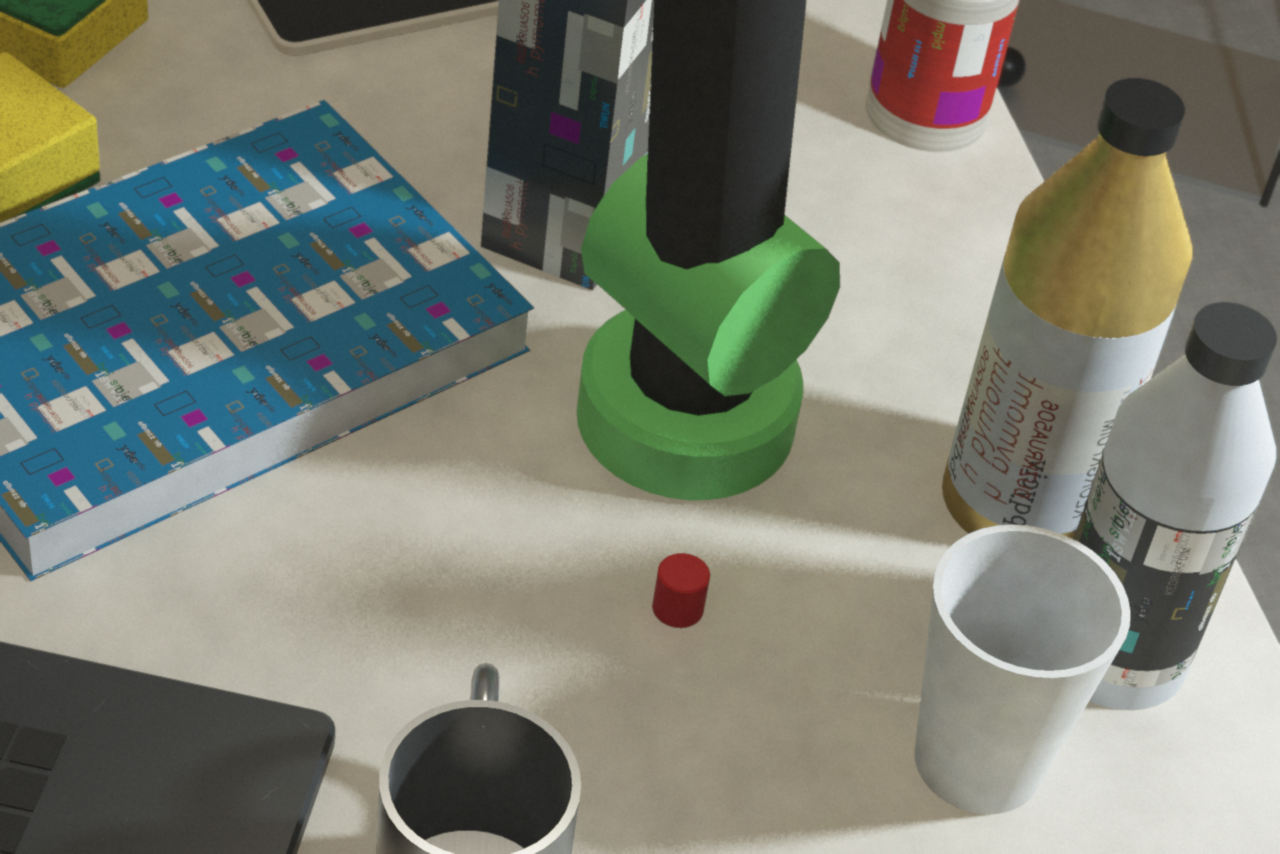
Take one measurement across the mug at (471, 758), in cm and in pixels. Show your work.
True span ≈ 6.6 cm
Edge pixels: (383, 758), (575, 758)
Apparent span = 575 - 383 = 192 px
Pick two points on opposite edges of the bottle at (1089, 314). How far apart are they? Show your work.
True span ≈ 6.8 cm
Edge pixels: (995, 288), (1164, 336)
Apparent span = sqrt((1164 - 995)^2 + (336 - 288)^2) = 176 px
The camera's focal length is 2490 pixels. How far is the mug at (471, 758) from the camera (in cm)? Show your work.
Depth = focal length * true span / apparent span = 2490 * 6.6 / 192 = 85.6 cm
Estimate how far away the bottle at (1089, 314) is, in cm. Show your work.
Depth = focal length * true span / apparent span = 2490 * 6.8 / 176 = 96.2 cm
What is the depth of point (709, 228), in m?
0.96
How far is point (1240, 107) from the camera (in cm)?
266.9
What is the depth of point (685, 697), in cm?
98.3
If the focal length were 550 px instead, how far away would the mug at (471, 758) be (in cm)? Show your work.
Depth = focal length * true span / apparent span = 550 * 6.6 / 192 = 18.9 cm
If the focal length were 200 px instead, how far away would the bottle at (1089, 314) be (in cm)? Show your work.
Depth = focal length * true span / apparent span = 200 * 6.8 / 176 = 7.7 cm
